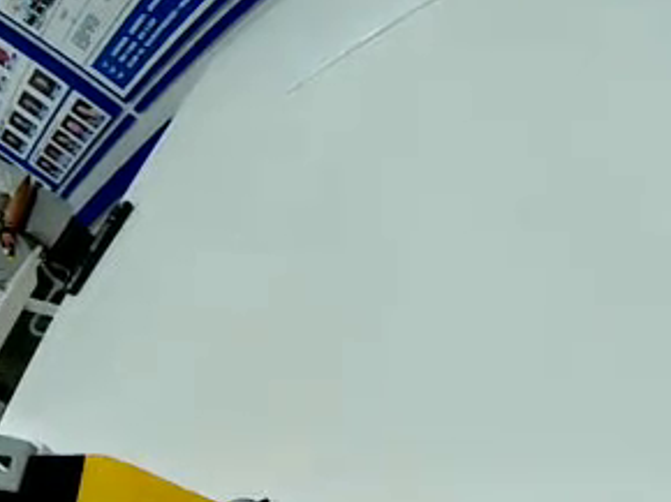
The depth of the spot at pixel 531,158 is 18 centimeters.
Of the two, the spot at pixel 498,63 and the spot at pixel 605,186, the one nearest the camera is the spot at pixel 605,186.
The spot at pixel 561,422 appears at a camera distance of 11 centimeters.
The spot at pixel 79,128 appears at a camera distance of 282 centimeters.
